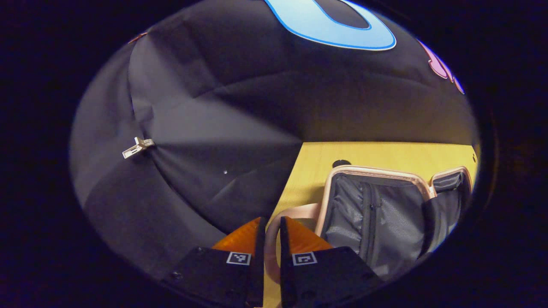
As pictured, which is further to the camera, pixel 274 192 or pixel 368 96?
pixel 274 192

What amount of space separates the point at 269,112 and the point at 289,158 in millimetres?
223

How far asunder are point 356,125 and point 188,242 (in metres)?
0.67

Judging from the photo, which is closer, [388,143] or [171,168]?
[171,168]

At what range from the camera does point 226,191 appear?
46.3cm

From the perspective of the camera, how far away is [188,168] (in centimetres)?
35.2

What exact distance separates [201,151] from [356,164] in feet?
1.50

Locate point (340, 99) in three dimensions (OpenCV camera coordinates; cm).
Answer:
(15.3, -15.9, 28.0)

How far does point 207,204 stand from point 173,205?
13.0 cm

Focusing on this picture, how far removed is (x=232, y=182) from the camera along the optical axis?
47.9 centimetres

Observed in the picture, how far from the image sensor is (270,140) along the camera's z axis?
17.58 inches

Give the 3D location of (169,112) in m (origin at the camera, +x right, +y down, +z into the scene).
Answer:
(-0.297, -0.141, 0.277)

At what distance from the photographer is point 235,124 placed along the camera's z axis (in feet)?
1.26

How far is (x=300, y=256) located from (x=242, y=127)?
1.289 ft

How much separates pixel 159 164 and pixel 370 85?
579 millimetres

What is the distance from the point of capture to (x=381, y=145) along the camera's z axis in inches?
14.84

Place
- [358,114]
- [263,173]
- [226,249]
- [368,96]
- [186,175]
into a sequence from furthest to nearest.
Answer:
1. [263,173]
2. [186,175]
3. [358,114]
4. [368,96]
5. [226,249]

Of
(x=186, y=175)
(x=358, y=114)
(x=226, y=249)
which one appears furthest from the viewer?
(x=186, y=175)

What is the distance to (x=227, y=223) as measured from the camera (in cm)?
45.1

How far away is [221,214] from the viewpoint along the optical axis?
1.456 ft

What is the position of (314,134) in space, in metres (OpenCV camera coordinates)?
(0.122, -0.081, 0.435)

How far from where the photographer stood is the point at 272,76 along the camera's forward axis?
10.55 inches

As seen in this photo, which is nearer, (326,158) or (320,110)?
(320,110)
